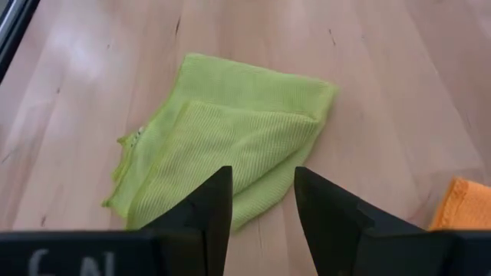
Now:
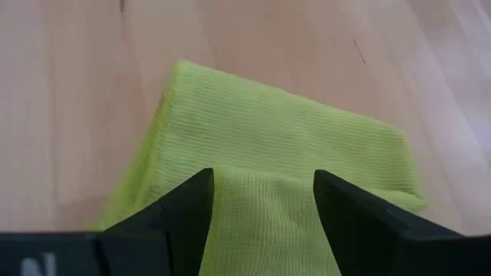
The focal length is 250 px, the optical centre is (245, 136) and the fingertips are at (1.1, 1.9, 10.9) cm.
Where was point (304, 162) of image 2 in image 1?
[247, 101]
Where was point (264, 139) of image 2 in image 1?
[227, 89]
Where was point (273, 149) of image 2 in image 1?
[231, 94]
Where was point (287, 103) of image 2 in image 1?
[249, 73]
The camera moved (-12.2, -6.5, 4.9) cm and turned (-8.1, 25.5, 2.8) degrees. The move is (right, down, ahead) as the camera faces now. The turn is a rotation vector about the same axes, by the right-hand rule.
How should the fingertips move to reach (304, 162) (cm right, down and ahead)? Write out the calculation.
Same point in image 1: (247, 101)
Lens distortion: small
Without the rotation = (247, 101) rotated by (8.1, -25.5, -2.8) degrees = (123, 60)
Disparity in x = 123 − 304 = -181 px
Pixels from centre = 123 − 245 = -122 px
Depth = (focal length × move right − pixels from centre × move ahead) / disparity = (250 × (-12.2) − (-122) × 4.9) / (-181) = (-3050 − (-597.8)) / (-181) = -2452.2 / (-181) = 13.5 cm
Right of the camera = (x − centre x) × depth / focal length = (304 − 245) × 13.5 / 250 = 3.2 cm
Down from the camera = (y − centre y) × depth / focal length = (162 − 136) × 13.5 / 250 = 1.4 cm
Offset = (right, down, depth) − fingertips = (3.2, 1.4, 13.5) − (1.1, 1.9, 10.9) = (2.1, -0.5, 2.6) cm
Is that point where the fingertips would close? no
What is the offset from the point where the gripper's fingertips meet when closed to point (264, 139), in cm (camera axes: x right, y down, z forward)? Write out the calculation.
Same point in image 1: (227, 89)
Lens distortion: small
Without the rotation = (227, 89) rotated by (8.1, -25.5, -2.8) degrees = (95, 44)
Disparity in x = 95 − 264 = -169 px
Pixels from centre = 95 − 245 = -150 px
Depth = (focal length × move right − pixels from centre × move ahead) / disparity = (250 × (-12.2) − (-150) × 4.9) / (-169) = (-3050 − (-735)) / (-169) = -2315 / (-169) = 13.7 cm
Right of the camera = (x − centre x) × depth / focal length = (264 − 245) × 13.7 / 250 = 1.0 cm
Down from the camera = (y − centre y) × depth / focal length = (139 − 136) × 13.7 / 250 = 0.2 cm
Offset = (right, down, depth) − fingertips = (1.0, 0.2, 13.7) − (1.1, 1.9, 10.9) = (-0.1, -1.7, 2.8) cm
Is that point where the fingertips would close? no
